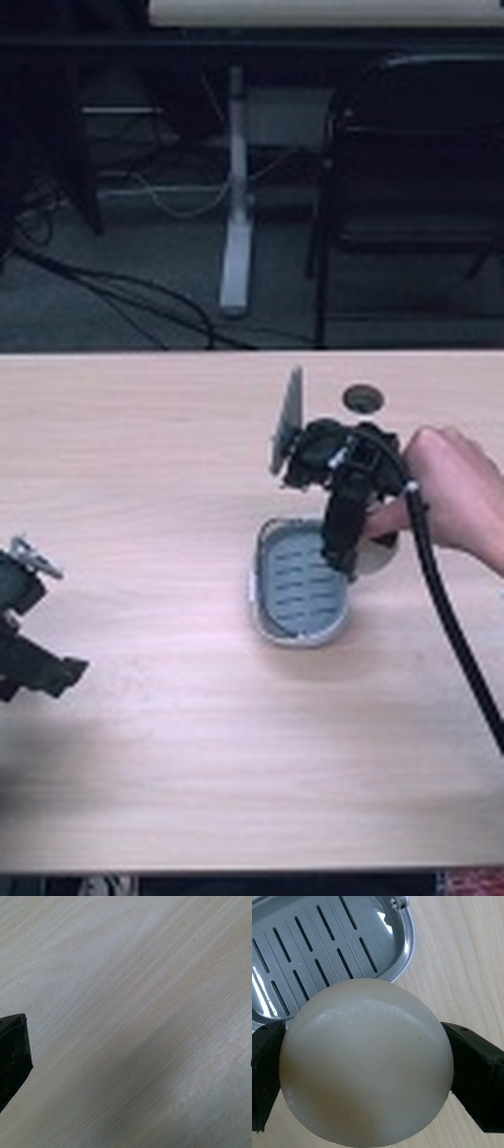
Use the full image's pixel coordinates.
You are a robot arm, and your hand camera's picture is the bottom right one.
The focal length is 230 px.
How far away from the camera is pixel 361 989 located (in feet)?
0.237

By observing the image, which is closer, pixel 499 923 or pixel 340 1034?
pixel 340 1034

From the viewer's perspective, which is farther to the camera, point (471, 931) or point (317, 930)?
point (471, 931)

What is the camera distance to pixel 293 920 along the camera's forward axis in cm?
16.4

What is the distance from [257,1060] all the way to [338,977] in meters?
0.131

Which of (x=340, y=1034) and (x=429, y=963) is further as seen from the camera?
(x=429, y=963)

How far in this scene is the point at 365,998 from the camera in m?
0.070

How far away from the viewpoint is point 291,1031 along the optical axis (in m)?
0.071

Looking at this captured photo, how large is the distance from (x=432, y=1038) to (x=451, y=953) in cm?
15.5

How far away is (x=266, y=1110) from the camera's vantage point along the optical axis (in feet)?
0.227

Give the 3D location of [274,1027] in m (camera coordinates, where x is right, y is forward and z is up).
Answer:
(-0.040, 0.084, -0.002)

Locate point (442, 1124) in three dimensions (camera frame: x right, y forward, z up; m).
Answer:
(0.071, 0.270, -0.115)

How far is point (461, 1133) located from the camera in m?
0.281

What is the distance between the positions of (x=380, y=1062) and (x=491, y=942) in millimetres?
191

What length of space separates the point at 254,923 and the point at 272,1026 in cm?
11.5

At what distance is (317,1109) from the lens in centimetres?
7.5

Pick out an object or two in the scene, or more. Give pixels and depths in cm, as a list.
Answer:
- smooth cream-white ball [365,1061]: 7.2 cm
- grey slotted soap dish [304,945]: 17.0 cm

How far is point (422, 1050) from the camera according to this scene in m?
0.075
